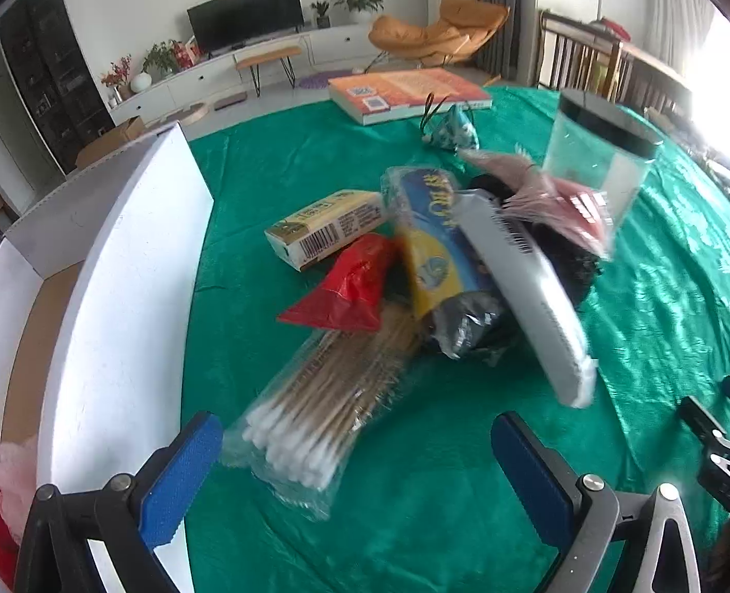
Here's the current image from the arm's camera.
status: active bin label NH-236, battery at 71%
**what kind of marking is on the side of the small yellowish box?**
a black barcode

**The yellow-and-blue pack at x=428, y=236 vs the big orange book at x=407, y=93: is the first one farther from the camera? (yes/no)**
No

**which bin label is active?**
NH-236

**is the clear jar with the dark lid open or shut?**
the jar is shut with its lid on.

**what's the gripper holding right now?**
nothing

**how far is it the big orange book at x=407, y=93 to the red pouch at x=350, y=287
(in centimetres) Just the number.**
36.8

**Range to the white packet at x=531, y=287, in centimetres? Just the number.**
13.2

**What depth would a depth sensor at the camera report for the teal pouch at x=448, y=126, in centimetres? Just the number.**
29.4

